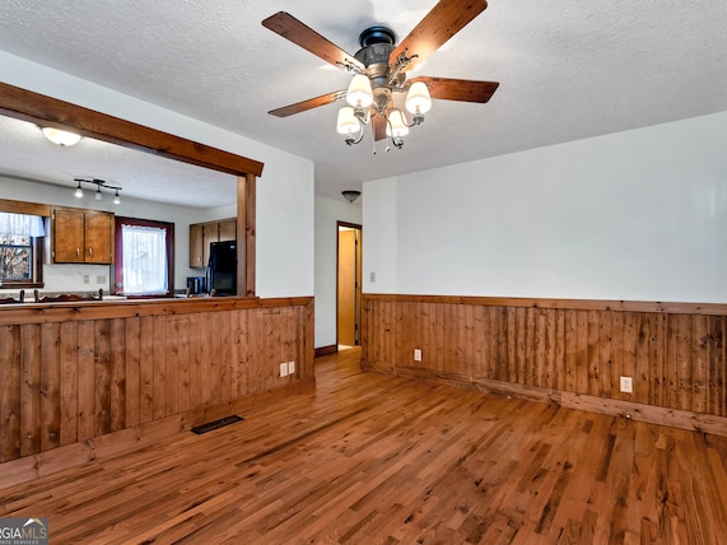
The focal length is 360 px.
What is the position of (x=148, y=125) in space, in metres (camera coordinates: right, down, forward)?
(-1.62, -1.11, 2.80)

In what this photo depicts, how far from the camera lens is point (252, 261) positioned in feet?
11.5

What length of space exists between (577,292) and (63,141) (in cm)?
482

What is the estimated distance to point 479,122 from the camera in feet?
10.0

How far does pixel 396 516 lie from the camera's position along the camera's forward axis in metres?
1.87

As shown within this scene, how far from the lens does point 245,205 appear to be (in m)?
3.48

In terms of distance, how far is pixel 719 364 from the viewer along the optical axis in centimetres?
282

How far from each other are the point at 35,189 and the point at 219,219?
7.99ft

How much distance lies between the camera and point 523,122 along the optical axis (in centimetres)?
305

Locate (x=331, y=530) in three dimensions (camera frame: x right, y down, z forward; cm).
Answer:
(-15, 125, 178)

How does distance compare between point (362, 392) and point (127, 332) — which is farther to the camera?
point (362, 392)

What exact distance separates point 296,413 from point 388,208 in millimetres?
2759

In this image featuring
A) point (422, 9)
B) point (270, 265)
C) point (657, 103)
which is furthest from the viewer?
point (270, 265)

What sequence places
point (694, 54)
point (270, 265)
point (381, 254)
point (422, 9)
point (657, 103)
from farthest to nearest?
point (381, 254), point (270, 265), point (657, 103), point (694, 54), point (422, 9)

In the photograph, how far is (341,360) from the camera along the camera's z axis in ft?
17.8

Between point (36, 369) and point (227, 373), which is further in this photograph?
point (227, 373)

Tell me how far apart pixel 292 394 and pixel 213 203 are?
13.2 feet

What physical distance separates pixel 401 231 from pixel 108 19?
11.2 ft

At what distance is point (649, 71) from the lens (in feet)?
7.47

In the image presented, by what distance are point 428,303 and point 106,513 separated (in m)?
3.39

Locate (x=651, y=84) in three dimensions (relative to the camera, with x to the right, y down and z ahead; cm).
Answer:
(196, -128, 243)

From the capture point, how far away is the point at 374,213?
493cm
